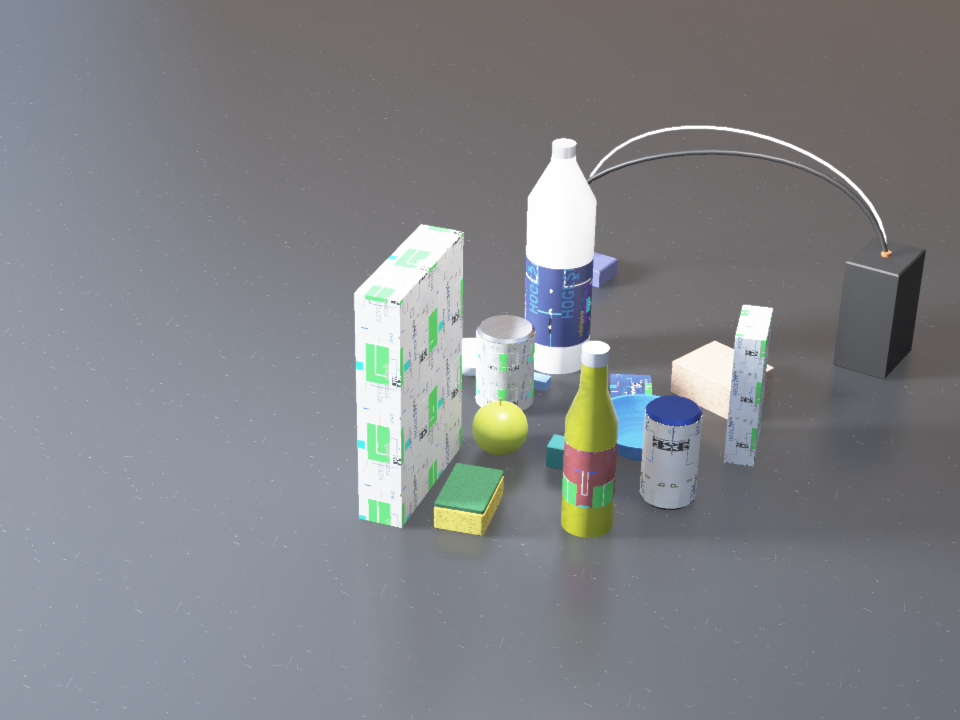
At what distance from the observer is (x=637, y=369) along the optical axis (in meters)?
2.419

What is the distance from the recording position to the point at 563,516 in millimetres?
2080

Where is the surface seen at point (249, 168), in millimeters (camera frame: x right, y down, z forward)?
(-382, -317, 3001)

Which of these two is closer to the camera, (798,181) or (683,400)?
(683,400)

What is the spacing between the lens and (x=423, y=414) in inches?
81.96

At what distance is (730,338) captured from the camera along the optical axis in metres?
2.500

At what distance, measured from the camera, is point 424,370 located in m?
2.057

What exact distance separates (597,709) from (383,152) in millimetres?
1472

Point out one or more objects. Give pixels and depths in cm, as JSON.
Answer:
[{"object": "box", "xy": [709, 377], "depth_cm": 230.8}]

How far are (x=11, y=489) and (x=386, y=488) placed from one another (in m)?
0.455

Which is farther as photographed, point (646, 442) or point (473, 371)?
point (473, 371)

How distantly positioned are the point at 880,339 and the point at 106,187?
127.9 cm

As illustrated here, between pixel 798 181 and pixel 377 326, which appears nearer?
pixel 377 326

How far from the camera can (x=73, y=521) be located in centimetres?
208.5

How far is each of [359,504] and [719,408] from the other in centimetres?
50.8

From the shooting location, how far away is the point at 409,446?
2056 mm

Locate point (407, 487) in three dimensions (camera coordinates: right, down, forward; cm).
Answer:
(-8.3, 14.6, 207.5)

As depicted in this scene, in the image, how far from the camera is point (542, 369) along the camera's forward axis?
2.407 metres
